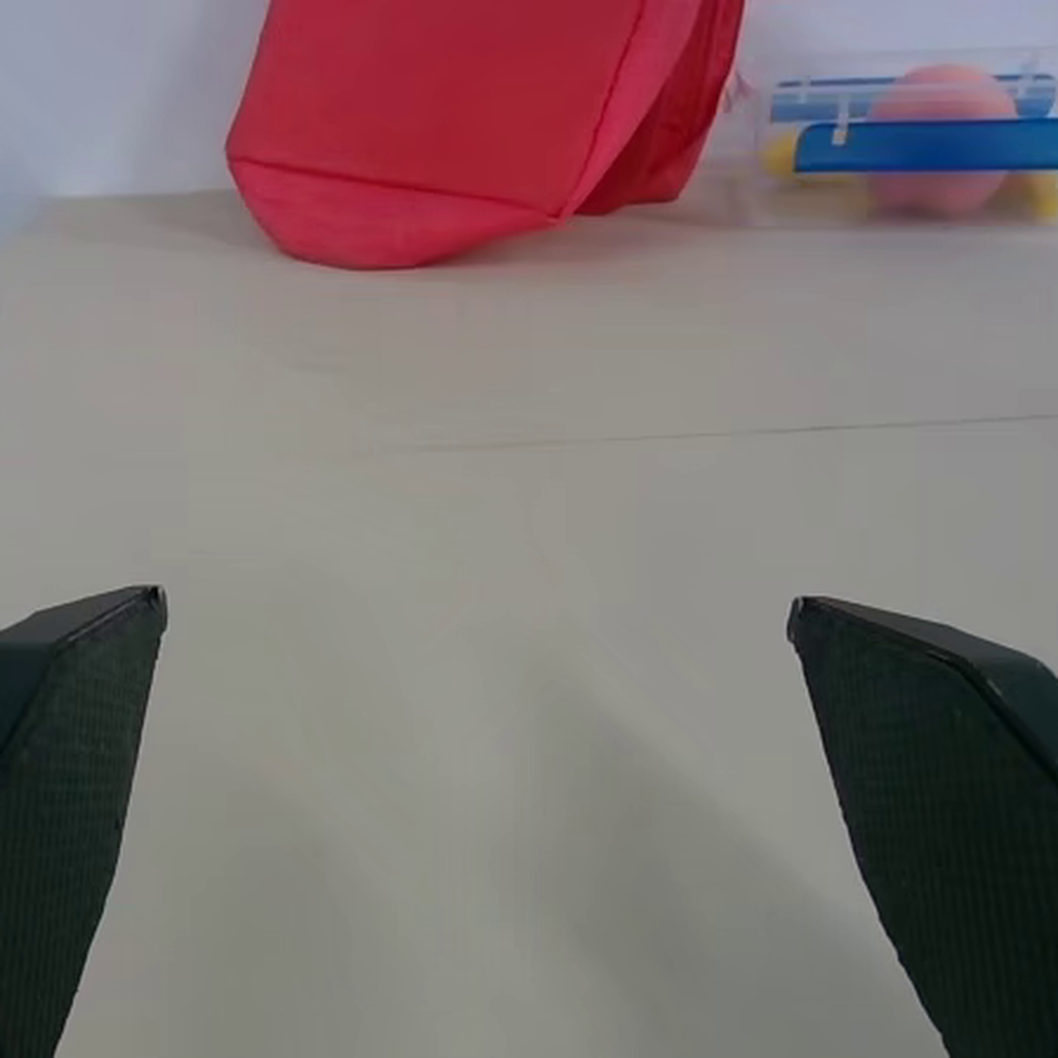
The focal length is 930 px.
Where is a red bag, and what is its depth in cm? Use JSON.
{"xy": [375, 159], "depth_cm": 48.4}
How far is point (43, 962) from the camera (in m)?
0.069
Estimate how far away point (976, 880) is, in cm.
6.9
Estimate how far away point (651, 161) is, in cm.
48.5
